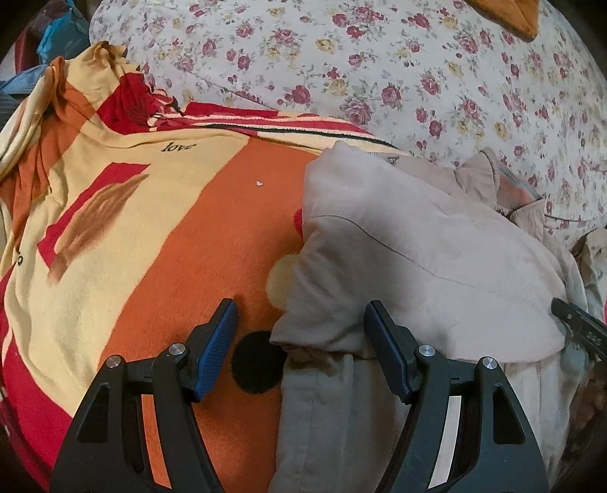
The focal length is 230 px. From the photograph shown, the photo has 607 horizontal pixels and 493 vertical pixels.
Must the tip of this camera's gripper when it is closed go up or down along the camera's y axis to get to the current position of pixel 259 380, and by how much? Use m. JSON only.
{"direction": "down", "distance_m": 0.030}

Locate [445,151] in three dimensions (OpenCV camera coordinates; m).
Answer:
(0.186, -0.125, 0.240)

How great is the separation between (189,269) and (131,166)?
0.598 ft

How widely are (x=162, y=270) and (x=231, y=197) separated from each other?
0.259ft

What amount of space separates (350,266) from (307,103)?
0.229 meters

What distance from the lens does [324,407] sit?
87mm

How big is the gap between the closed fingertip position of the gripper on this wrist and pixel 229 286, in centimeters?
4.3

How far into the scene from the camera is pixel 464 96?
198 mm

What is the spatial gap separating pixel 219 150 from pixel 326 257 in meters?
0.179

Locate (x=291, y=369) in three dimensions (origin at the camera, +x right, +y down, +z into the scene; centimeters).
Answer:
(-0.4, 5.7, 10.0)

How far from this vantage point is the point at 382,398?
0.089 meters

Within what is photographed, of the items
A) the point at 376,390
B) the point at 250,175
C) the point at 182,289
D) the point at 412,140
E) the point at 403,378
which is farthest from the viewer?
the point at 412,140

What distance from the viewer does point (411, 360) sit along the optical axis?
0.067 meters

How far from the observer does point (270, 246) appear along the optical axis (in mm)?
153

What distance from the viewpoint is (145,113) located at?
23.9cm

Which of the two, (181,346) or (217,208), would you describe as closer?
(181,346)

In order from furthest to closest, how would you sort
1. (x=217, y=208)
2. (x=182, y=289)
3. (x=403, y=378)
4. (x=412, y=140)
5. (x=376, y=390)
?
(x=412, y=140), (x=217, y=208), (x=182, y=289), (x=376, y=390), (x=403, y=378)

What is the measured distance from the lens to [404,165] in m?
0.216

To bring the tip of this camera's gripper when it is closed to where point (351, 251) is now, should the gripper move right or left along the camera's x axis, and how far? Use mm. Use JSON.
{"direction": "right", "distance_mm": 26}

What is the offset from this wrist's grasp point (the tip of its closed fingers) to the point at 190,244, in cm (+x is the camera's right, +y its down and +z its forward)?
(-7.3, -3.8, 1.3)

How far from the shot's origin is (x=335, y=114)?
0.249 meters

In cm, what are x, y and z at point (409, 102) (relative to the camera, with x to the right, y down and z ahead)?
(13.3, -17.8, 22.1)

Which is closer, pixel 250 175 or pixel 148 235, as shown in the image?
pixel 148 235

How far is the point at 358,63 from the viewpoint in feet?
0.696

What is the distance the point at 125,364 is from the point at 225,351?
0.148ft

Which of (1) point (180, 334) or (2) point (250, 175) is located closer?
(1) point (180, 334)

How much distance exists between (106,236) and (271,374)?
5.85 inches
